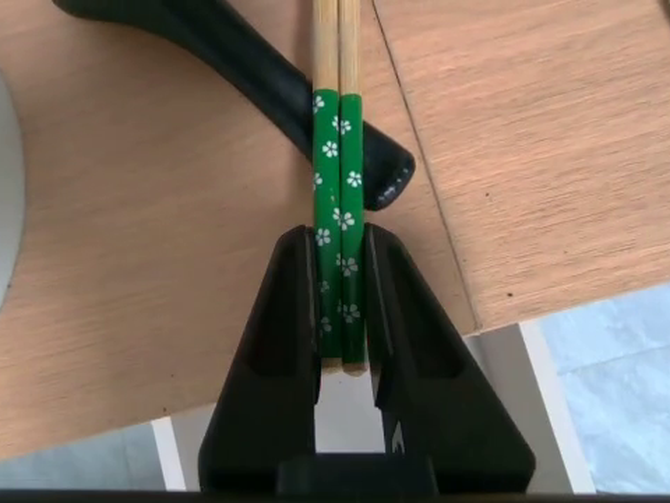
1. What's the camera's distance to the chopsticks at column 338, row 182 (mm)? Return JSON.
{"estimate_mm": 147}
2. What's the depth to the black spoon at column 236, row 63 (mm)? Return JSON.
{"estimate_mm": 162}
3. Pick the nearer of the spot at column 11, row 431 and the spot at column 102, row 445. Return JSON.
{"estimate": "spot at column 11, row 431"}
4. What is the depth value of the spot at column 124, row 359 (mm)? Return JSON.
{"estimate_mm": 156}
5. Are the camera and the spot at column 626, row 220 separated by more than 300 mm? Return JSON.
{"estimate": false}
